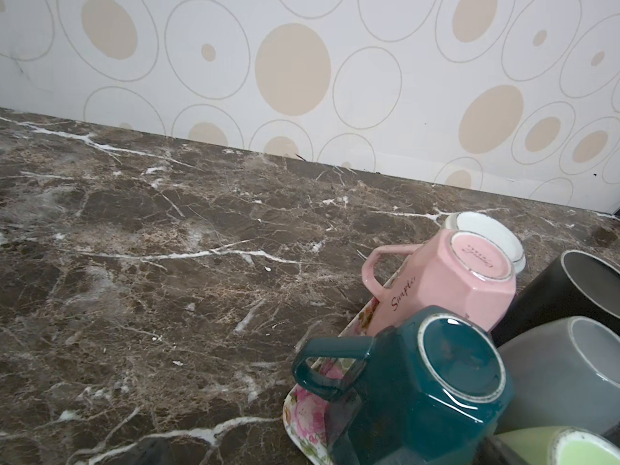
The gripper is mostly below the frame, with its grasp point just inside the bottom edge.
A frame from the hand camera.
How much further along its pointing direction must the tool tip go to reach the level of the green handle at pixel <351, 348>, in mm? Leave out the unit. 84
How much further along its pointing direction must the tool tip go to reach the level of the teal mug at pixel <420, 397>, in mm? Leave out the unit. 46
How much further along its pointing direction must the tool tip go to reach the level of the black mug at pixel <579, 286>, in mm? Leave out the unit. 164
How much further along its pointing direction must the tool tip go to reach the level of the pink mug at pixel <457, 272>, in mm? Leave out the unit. 123
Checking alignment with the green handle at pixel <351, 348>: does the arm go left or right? right
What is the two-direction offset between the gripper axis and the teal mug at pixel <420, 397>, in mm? right by 49, then down by 25
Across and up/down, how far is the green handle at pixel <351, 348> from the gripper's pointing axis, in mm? right by 21, then down by 28
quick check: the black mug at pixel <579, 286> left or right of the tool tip right
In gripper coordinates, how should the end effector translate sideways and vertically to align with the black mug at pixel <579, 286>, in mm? right by 218, then down by 34
